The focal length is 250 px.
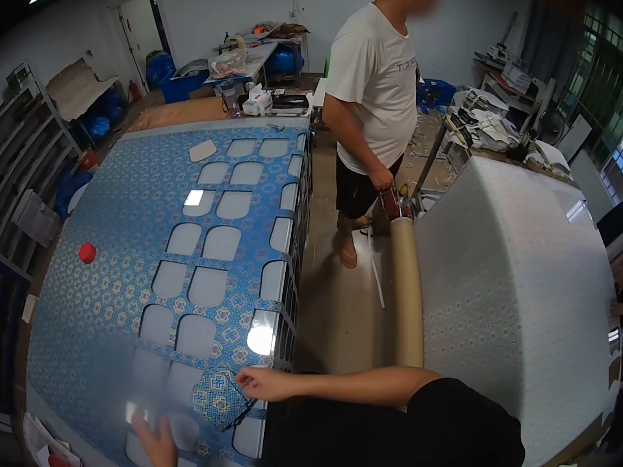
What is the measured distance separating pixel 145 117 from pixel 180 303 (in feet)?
4.530

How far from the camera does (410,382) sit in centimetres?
36.7

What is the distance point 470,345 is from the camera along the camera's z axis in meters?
0.853

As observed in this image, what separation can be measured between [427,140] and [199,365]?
2660 millimetres

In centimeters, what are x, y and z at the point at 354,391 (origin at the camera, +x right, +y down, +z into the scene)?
(7.8, 28.0, 37.5)

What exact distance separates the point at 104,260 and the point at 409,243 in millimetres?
1598

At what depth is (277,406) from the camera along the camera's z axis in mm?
541

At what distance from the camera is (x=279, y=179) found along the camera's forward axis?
2.939 feet

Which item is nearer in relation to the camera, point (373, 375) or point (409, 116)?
point (373, 375)

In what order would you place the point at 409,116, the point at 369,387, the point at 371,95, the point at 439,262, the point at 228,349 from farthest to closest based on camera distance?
the point at 439,262 → the point at 409,116 → the point at 371,95 → the point at 228,349 → the point at 369,387

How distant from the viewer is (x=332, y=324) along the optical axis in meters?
1.517

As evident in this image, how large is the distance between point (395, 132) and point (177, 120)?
113.6 cm

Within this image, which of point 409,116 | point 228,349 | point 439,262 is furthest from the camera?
point 439,262

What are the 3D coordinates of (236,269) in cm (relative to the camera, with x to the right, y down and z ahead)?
(-22.4, 10.7, 71.8)

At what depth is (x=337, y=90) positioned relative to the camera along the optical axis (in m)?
0.666

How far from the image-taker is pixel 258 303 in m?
0.666

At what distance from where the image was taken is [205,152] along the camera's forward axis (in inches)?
38.61

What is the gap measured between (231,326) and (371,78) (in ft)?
2.795

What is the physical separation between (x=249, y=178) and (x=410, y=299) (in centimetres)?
107.0

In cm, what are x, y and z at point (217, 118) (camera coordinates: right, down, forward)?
(-49.6, -60.9, 115.8)

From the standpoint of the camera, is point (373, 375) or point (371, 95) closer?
point (373, 375)

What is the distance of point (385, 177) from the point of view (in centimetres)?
94.1
